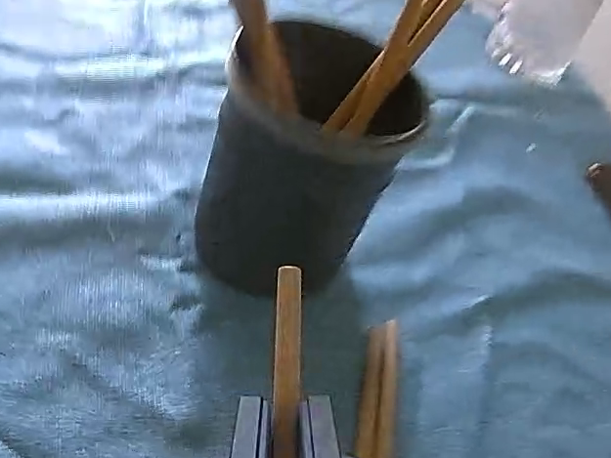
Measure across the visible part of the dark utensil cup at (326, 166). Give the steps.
Actual size ≈ 7.0 cm
Edge pixels: (213, 143), (389, 180)
Size in pixels = sqrt((389 - 213)^2 + (180 - 143)^2) = 180 px
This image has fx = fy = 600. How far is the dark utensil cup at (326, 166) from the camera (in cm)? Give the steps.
Depth = focal length * actual size / size in pixels = 600 * 7.0 / 180 = 23.3 cm
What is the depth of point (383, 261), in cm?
30.6
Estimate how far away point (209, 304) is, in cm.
26.3
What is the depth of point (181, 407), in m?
0.23
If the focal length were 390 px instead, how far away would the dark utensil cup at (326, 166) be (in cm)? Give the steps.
Depth = focal length * actual size / size in pixels = 390 * 7.0 / 180 = 15.2 cm
